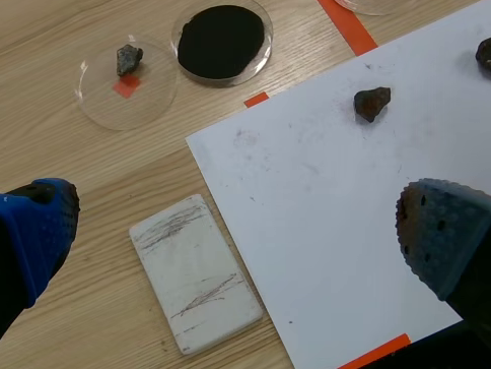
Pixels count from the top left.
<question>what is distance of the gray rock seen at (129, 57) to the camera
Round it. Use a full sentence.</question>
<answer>From where the picture was taken, the gray rock seen at (129, 57) is about 34 cm away.</answer>
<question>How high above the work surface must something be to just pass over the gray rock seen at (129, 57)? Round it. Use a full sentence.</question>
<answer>The top of the gray rock seen at (129, 57) is 2 cm above the work surface.</answer>
